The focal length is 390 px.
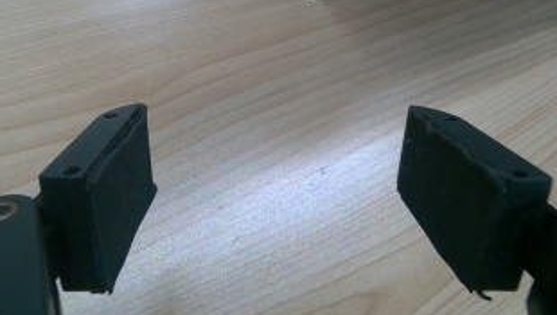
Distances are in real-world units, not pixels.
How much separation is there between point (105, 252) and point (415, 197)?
0.076 metres

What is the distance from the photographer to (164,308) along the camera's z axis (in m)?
0.139

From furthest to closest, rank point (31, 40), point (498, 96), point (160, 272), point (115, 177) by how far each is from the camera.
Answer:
1. point (498, 96)
2. point (31, 40)
3. point (160, 272)
4. point (115, 177)

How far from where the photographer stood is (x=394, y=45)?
227 millimetres

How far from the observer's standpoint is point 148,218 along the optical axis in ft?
0.502

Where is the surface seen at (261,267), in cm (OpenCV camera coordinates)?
(-0.7, 4.2, 15.2)

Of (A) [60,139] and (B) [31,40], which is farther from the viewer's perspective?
(B) [31,40]

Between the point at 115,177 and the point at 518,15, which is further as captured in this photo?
the point at 518,15

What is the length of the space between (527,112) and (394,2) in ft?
0.328

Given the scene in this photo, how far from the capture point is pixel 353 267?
15.9 cm

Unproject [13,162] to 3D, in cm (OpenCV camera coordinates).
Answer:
(-11.0, 0.2, 15.3)

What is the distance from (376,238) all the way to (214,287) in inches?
2.72

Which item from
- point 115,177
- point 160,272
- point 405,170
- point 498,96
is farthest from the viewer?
point 498,96

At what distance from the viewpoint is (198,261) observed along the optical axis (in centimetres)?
14.9

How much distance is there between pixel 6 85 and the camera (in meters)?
0.170

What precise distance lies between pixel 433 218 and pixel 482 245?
17 mm

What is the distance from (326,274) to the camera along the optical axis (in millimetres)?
156

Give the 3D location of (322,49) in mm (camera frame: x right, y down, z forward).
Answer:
(24, -60, 216)

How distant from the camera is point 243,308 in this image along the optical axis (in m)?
0.144

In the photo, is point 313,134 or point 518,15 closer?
point 313,134

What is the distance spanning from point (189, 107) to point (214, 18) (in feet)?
0.206

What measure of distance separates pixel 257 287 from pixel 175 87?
0.329 feet

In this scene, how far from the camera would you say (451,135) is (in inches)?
3.52
